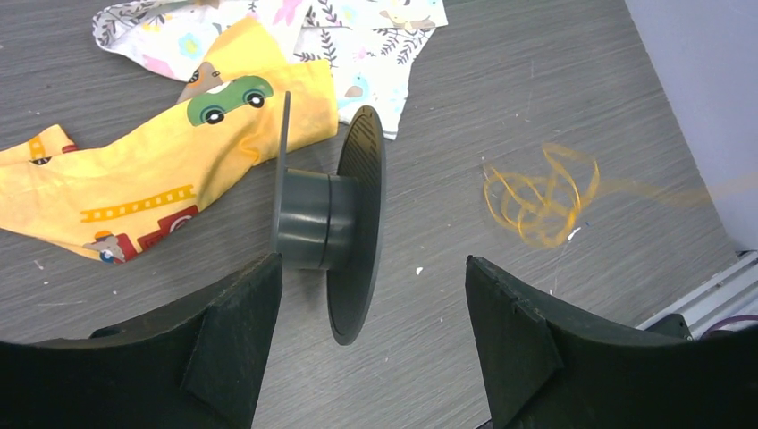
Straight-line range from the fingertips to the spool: 14.5 cm.
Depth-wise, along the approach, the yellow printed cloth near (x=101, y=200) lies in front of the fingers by 15.1 cm.
